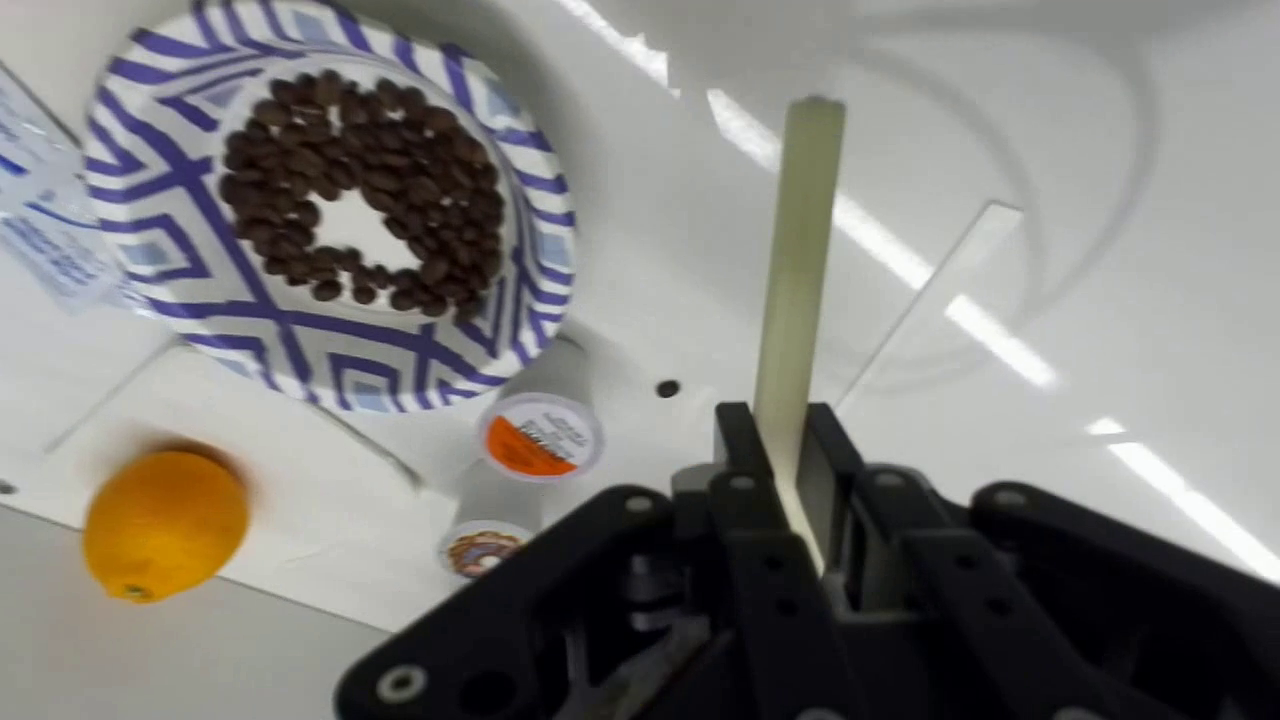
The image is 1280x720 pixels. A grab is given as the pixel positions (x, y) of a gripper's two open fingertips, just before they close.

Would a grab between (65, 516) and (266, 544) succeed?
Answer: Yes

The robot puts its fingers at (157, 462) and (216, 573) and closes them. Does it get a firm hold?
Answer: Yes

